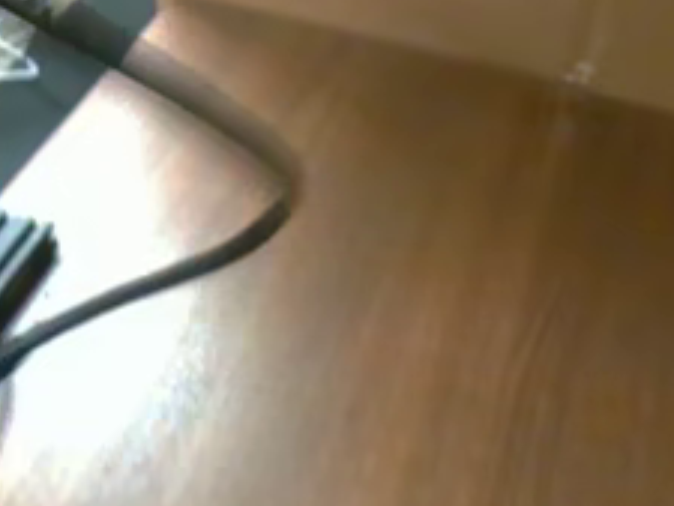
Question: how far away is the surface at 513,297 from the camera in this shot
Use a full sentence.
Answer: The surface at 513,297 is at a depth of 691 mm.

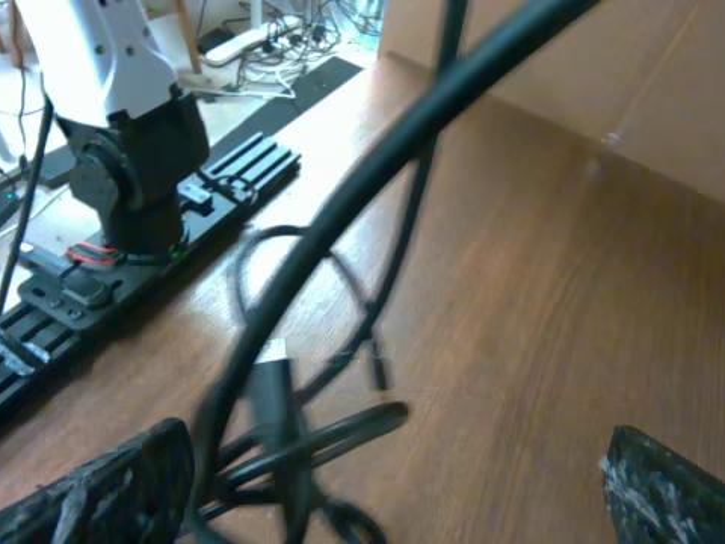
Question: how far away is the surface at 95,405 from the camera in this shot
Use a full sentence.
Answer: The surface at 95,405 is at a depth of 377 mm.

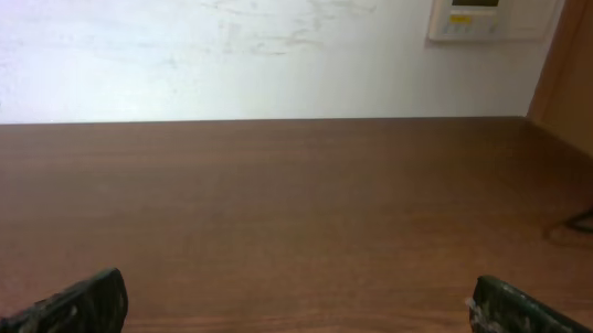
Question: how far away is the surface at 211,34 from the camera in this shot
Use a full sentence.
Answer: The surface at 211,34 is at a depth of 547 mm.

